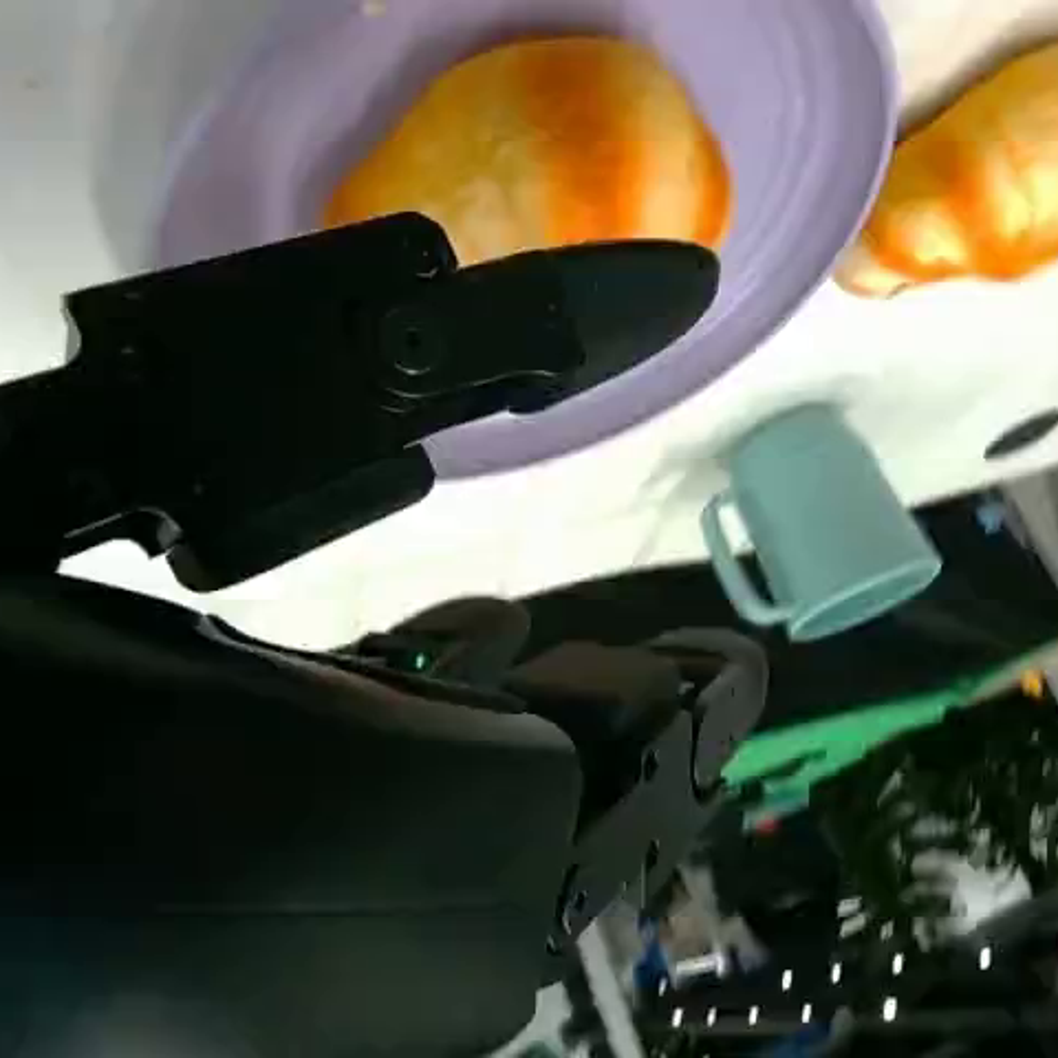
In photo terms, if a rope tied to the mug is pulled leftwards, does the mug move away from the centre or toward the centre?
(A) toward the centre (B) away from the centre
A
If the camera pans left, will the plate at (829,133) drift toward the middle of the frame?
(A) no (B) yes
A
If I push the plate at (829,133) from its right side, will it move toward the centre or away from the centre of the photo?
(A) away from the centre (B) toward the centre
B
